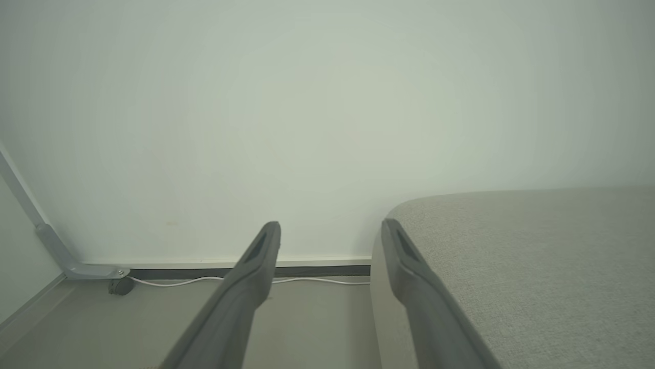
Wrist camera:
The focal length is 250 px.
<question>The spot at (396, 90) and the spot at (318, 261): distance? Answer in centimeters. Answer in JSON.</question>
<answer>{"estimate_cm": 51.2}</answer>
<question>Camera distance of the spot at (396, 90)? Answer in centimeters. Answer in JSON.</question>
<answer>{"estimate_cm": 54.1}</answer>
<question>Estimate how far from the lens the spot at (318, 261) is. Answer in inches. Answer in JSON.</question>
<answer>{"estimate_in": 30.6}</answer>
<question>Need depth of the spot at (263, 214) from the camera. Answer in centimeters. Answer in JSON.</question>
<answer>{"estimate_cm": 70.7}</answer>
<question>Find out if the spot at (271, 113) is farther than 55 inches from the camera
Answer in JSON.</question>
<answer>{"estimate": false}</answer>
